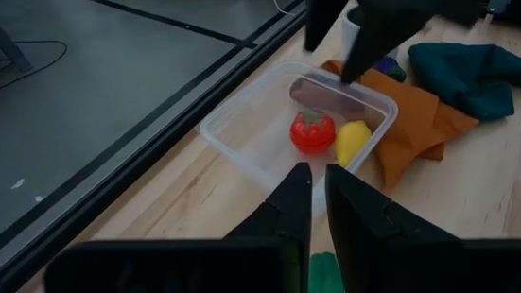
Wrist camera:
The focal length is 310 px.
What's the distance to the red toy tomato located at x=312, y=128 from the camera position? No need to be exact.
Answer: approximately 35 centimetres
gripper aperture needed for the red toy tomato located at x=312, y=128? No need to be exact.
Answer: approximately 5 centimetres
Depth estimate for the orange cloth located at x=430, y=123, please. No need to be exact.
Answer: approximately 34 centimetres
